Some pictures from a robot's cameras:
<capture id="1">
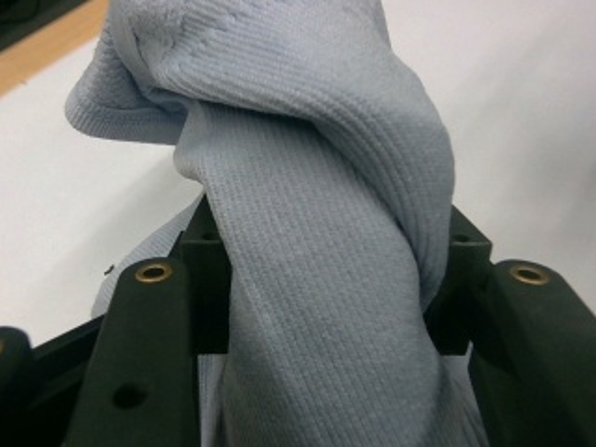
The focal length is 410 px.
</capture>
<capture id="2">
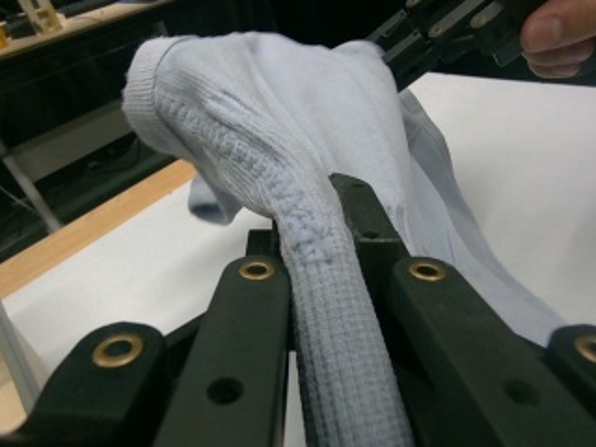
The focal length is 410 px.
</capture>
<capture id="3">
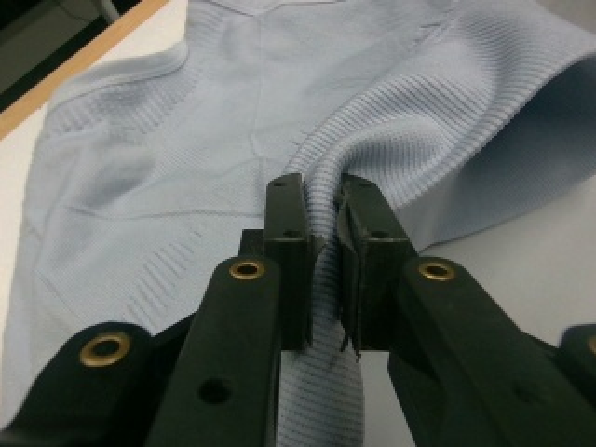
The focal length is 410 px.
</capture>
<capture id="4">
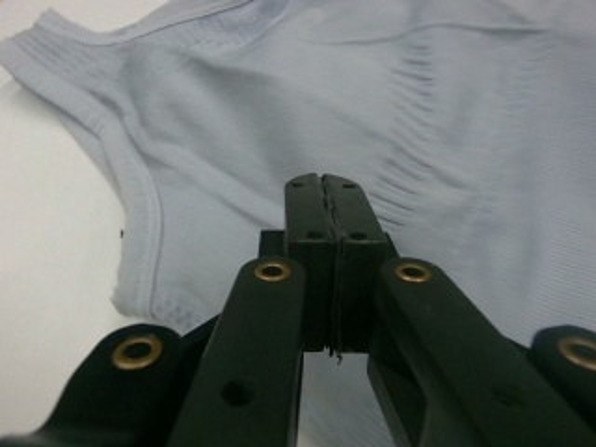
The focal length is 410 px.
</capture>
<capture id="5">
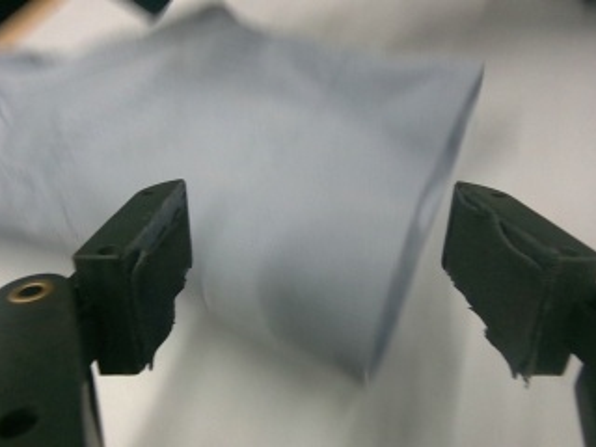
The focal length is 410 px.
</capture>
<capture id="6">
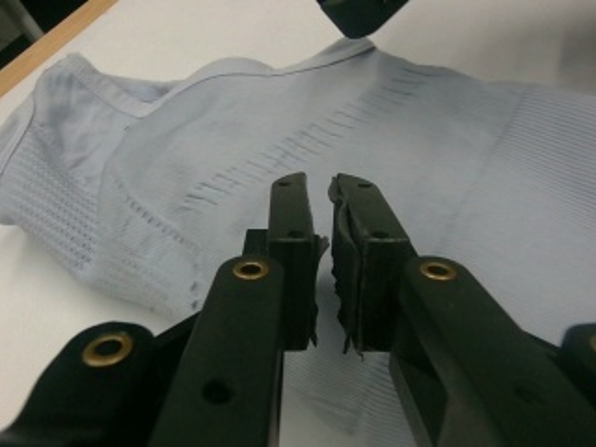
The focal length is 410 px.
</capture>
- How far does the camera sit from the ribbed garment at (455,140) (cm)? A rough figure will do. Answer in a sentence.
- From where the picture was taken, the ribbed garment at (455,140) is about 16 cm away.
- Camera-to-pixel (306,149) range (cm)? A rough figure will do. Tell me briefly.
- Pixel (306,149) appears at a camera distance of 16 cm.
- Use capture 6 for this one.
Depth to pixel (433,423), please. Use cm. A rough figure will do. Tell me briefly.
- Pixel (433,423) is at a depth of 7 cm.
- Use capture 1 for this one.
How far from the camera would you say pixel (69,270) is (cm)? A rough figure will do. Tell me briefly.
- The depth of pixel (69,270) is 23 cm.
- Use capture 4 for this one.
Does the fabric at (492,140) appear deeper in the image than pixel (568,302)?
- yes
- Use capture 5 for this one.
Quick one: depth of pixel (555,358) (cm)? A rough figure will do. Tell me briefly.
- Looking through the camera, pixel (555,358) is about 8 cm away.
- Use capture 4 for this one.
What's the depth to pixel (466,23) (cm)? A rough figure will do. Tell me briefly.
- The distance between the lens and pixel (466,23) is 16 cm.
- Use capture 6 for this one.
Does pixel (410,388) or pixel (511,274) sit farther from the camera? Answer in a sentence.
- Of pixel (410,388) and pixel (511,274), the camera is farther from pixel (511,274).
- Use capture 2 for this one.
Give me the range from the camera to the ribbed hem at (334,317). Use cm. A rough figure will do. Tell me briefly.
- The depth at the ribbed hem at (334,317) is 8 cm.
